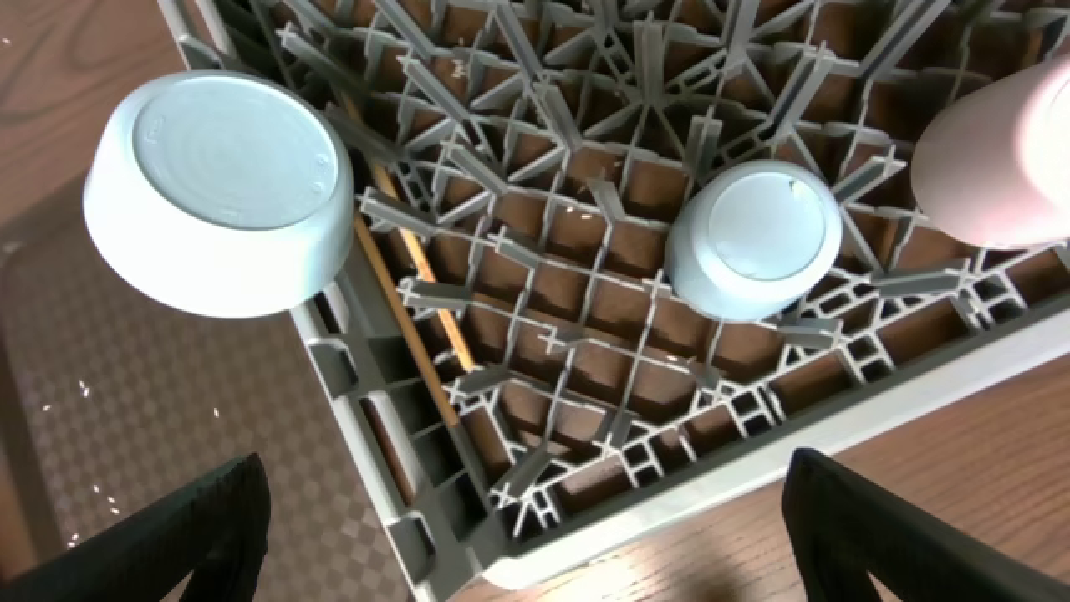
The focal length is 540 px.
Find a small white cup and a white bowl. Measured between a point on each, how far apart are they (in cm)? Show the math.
Small white cup: pixel (753, 248), depth: about 21.3 cm
White bowl: pixel (218, 203), depth: about 22.3 cm
Offset in the image plane: about 21.8 cm
Depth offset = 22.3 - 21.3 = 1.0 cm
Straight-line distance = sqrt(offset in the image plane^2 + depth offset^2) = sqrt(21.8^2 + 1.0^2) = 21.8 cm
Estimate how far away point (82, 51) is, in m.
0.442
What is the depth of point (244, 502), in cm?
8.7
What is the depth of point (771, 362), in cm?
30.3
